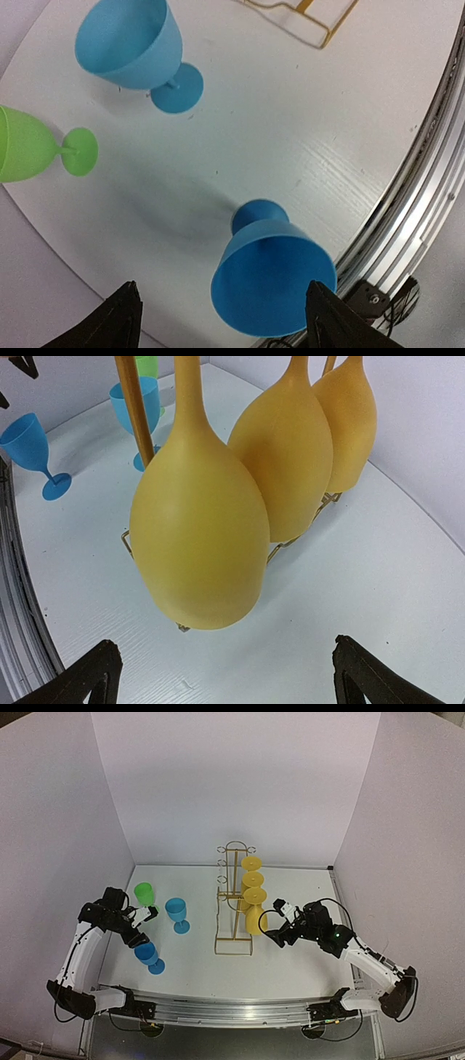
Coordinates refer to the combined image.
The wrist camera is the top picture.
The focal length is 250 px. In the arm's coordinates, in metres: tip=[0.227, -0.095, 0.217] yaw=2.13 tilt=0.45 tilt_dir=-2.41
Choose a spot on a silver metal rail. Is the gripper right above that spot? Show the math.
Silver metal rail: pixel (428, 192)
Where the gripper would land: (240, 211)
Error right in the image ~ 0.280 m
Error up in the image ~ 0.021 m
Image right, in the arm's axes = (cos(yaw), sin(yaw)) = (cos(2.13), sin(2.13)) = (-0.531, 0.848)
Image up, in the arm's axes = (-sin(yaw), cos(yaw)) = (-0.848, -0.531)
Move = error right * image right + error up * image up = 0.280 * (-0.531, 0.848) + 0.021 * (-0.848, -0.531) = (-0.166, 0.226) m
Target = tip + move = (0.227, -0.095) + (-0.166, 0.226) = (0.061, 0.131) m
Distance to move = sqrt((-0.166)**2 + 0.226**2) = 0.280 m
Lined up (within 0.02 m)? 0.280 >= 0.02, so no
